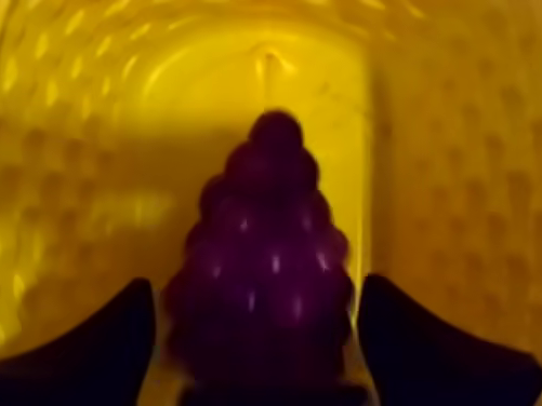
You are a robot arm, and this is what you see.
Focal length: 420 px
<question>Give the 3D distance separating the yellow basket at pixel (45, 162) and the surface at (70, 103). (in inches) Just the number.</question>
<answer>1.2</answer>
<question>Give the 3D distance separating the surface at (519, 58) and the surface at (372, 167). (in inches) Just the number.</question>
<answer>3.8</answer>
<question>Give the 3D distance separating the surface at (494, 61) and the surface at (273, 77). (in inches) Just the number.</question>
<answer>4.3</answer>
<question>Give the 3D distance separating the surface at (130, 237) and the surface at (402, 221). (in inches) Just the number.</question>
<answer>5.1</answer>
<question>Where along the depth axis is the yellow basket at pixel (45, 162), counting from the camera in inches? Just the number.</question>
<answer>5.7</answer>
<question>The surface at (402, 221) vs the surface at (519, 58): is the first one farther from the camera?</question>
<answer>Yes.</answer>
